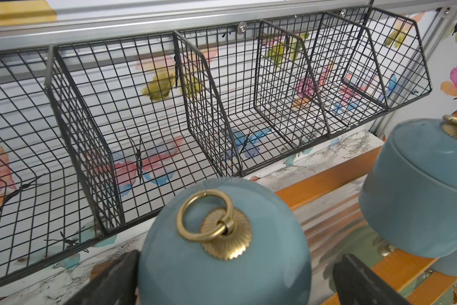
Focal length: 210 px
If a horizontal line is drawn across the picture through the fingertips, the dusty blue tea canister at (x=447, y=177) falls above it.
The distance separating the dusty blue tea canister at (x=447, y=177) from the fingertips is 0.135 m.
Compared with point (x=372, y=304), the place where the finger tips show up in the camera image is higher.
